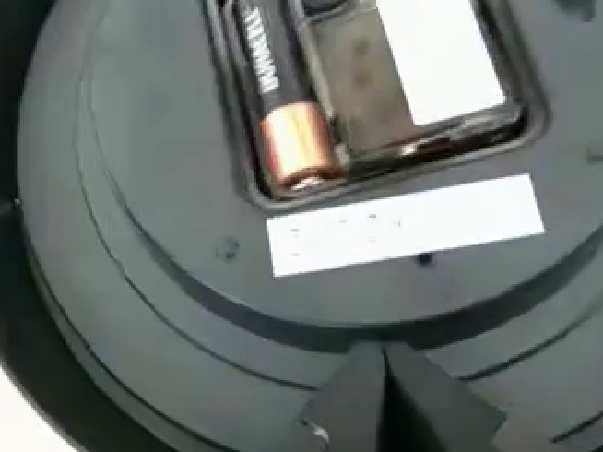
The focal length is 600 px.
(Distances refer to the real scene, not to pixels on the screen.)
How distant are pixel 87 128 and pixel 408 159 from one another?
0.248ft

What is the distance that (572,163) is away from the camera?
0.122 m

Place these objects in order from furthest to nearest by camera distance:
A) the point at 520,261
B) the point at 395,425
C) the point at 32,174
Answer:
the point at 32,174, the point at 520,261, the point at 395,425

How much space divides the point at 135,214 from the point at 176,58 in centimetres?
3.8

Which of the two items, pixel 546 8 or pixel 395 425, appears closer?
pixel 395 425

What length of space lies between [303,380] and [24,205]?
0.081 m

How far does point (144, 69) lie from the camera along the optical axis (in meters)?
0.141

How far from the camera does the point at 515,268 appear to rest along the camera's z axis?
0.118m

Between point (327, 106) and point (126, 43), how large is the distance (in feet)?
0.166

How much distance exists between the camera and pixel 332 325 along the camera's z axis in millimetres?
120

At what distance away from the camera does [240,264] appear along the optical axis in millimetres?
125

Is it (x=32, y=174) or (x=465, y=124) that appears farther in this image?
(x=32, y=174)

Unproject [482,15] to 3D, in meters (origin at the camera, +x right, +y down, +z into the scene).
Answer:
(0.040, -0.046, 0.133)

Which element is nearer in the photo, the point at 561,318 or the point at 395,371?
the point at 395,371

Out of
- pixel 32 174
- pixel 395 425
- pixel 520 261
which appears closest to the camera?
pixel 395 425

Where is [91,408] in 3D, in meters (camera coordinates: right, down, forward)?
(-0.045, 0.040, 0.128)

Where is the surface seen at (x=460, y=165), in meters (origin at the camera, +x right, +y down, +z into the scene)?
(0.033, -0.013, 0.125)

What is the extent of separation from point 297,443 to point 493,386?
71 millimetres

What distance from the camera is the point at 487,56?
0.426ft

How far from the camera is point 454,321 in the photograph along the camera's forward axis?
11.9 centimetres

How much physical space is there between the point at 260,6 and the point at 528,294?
87 mm

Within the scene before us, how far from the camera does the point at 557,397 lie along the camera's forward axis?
0.120m

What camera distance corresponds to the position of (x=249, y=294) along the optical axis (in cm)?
12.3
